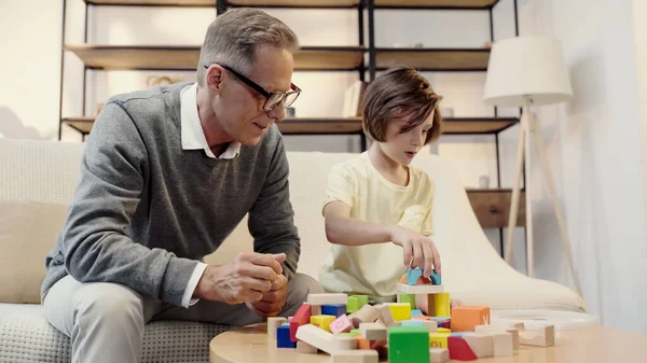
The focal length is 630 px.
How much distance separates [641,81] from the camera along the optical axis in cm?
259

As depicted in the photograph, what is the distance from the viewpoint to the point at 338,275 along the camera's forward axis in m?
1.64

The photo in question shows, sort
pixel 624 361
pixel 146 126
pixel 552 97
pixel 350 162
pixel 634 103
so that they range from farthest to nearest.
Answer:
1. pixel 552 97
2. pixel 634 103
3. pixel 350 162
4. pixel 146 126
5. pixel 624 361

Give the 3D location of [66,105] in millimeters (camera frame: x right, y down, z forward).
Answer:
(-1605, -478, 3932)

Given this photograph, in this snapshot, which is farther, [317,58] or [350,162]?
[317,58]

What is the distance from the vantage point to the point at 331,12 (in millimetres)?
4156

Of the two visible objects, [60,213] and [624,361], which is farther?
[60,213]

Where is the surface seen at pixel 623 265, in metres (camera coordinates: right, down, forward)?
(1.32, 0.37, 2.77)

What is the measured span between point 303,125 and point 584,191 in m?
1.59

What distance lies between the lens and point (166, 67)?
402 centimetres

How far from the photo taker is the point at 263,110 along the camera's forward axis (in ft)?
4.51

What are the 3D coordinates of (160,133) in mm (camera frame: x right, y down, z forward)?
(-362, -107, 1395)

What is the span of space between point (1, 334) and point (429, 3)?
3427 mm

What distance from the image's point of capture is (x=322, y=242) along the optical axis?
6.83ft

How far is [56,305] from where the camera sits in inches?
49.9

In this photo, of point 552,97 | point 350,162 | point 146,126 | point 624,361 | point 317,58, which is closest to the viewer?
point 624,361

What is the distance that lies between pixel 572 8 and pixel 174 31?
238 centimetres

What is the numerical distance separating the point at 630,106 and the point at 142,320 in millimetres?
2294

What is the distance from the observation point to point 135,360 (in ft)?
3.65

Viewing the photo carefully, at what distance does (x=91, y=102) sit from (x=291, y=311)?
2967mm

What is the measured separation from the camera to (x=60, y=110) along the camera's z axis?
370 centimetres

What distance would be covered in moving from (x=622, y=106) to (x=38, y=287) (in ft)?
7.87

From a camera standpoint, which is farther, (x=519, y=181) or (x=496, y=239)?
(x=496, y=239)
